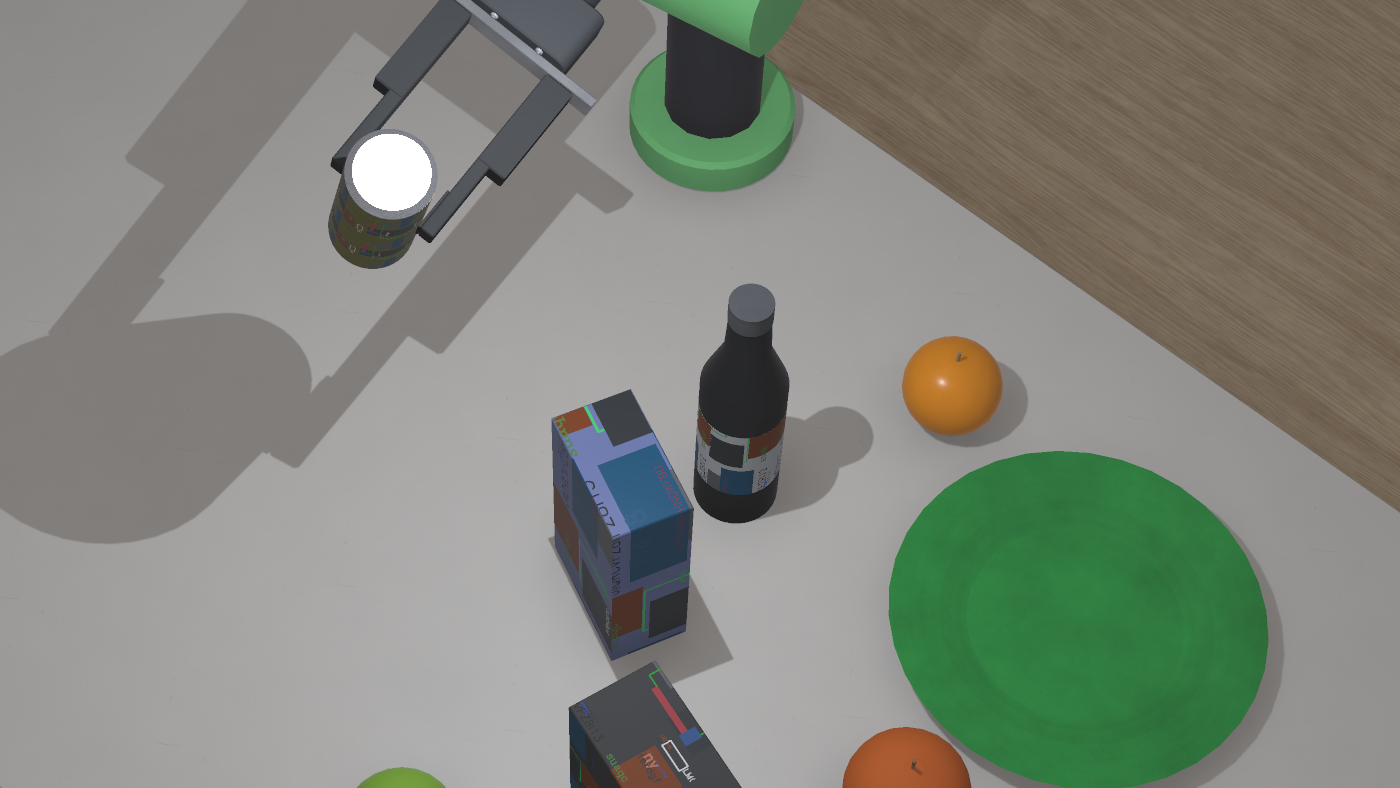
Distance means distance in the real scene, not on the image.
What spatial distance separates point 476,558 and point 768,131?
0.414 m

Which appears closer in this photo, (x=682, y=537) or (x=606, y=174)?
(x=682, y=537)

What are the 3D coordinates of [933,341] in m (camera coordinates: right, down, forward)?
(0.167, -0.038, 1.816)

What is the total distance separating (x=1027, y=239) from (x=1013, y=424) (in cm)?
102.9

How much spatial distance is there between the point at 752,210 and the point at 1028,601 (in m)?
0.386

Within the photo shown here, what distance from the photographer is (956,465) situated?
1.826 metres

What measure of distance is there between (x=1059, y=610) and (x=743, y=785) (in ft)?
0.845

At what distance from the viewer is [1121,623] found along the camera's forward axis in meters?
1.757

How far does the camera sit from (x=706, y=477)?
5.771ft

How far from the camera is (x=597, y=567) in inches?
65.49

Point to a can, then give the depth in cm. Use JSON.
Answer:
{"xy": [382, 198], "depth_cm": 143.1}

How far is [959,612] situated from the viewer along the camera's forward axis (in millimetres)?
1755

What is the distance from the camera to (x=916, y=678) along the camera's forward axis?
1714 millimetres

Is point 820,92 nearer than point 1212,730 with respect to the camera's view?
No

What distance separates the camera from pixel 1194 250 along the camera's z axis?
2846 millimetres

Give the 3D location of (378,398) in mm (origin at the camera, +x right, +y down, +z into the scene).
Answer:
(-233, 3, 1840)

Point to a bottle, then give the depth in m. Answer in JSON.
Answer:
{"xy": [741, 413], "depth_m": 1.674}

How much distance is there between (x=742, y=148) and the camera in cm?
193.1

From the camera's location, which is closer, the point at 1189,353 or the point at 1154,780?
the point at 1154,780
